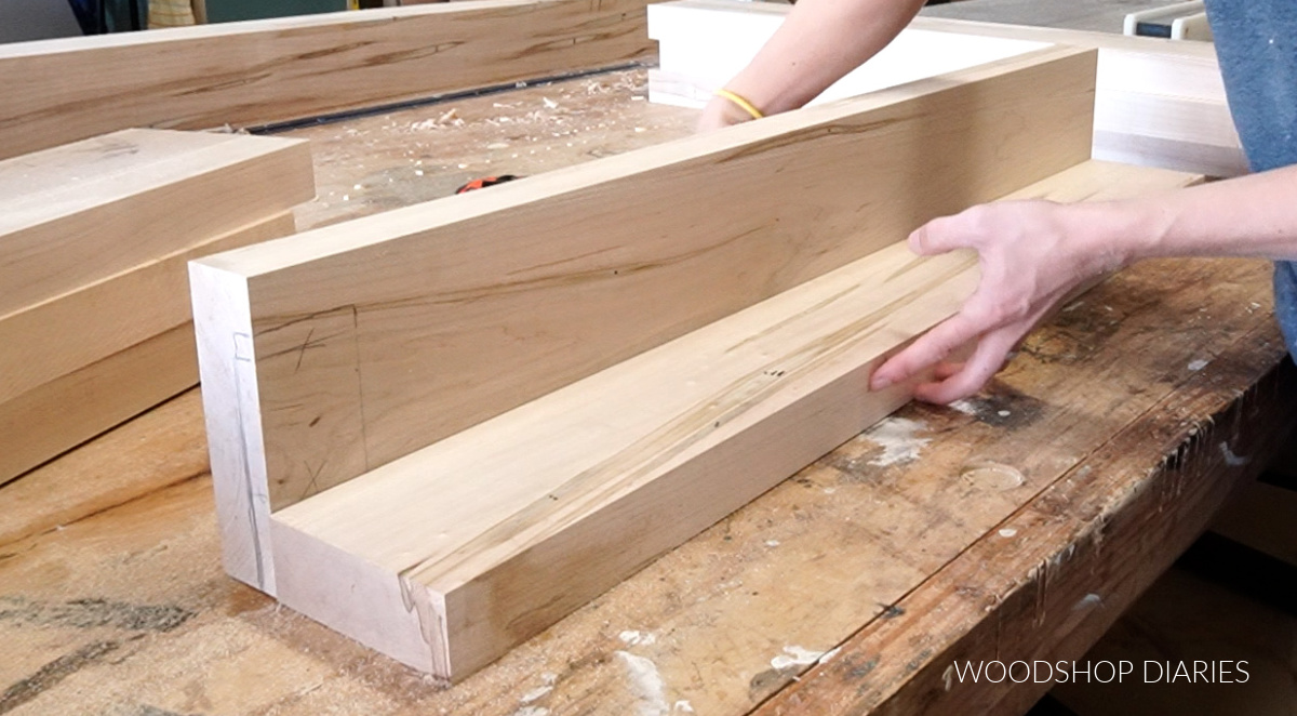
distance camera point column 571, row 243 Around 47.7 inches.
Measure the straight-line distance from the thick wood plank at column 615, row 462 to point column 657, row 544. Around 2.2 inches.
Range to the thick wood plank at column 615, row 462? Around 44.7 inches.
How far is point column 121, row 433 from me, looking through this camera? Around 51.0 inches.
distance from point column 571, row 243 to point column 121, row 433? Around 13.9 inches.
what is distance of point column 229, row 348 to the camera Around 42.0 inches.
